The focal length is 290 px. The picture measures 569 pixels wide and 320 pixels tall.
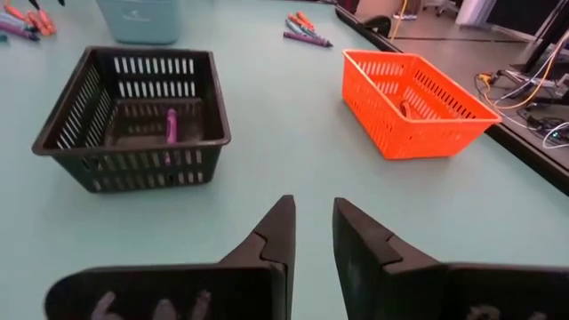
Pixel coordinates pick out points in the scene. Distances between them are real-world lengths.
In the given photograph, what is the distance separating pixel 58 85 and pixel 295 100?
0.840 ft

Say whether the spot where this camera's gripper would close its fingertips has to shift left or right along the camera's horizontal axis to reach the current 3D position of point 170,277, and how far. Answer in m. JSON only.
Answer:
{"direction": "left", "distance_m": 0.026}

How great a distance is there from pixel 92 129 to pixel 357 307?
0.796 ft

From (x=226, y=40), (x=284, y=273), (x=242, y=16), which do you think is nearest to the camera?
(x=284, y=273)

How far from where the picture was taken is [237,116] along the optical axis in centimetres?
31.0

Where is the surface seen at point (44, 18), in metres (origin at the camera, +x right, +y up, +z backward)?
(-0.343, 0.202, -0.404)

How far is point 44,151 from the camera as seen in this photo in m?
0.164

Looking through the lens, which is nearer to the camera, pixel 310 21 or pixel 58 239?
pixel 58 239

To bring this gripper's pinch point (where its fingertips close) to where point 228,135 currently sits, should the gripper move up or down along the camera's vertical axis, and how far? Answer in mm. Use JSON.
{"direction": "up", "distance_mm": 37}

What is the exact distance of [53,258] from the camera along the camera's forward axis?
172mm

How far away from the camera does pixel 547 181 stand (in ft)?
1.008

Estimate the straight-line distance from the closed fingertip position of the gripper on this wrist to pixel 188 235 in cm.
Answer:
12.2

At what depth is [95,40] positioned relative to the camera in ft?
1.294

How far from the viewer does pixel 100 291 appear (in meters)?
0.038

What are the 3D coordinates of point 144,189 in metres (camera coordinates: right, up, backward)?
(-0.109, -0.020, -0.219)

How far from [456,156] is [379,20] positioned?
1.257 ft

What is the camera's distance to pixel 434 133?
267 millimetres

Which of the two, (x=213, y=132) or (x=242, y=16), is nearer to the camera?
(x=213, y=132)

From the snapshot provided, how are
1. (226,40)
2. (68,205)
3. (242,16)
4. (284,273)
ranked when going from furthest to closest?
(242,16)
(226,40)
(68,205)
(284,273)

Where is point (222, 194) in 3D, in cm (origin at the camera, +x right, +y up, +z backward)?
(-5.2, -2.5, -22.8)

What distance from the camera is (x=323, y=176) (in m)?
0.261

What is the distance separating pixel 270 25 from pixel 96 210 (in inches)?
18.26

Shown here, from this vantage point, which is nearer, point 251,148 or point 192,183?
point 192,183

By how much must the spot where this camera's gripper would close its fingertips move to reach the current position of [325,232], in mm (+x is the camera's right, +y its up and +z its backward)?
(17, -33, -107)

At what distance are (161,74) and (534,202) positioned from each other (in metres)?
0.389

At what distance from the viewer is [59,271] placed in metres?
0.167

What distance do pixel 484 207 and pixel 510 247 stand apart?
41mm
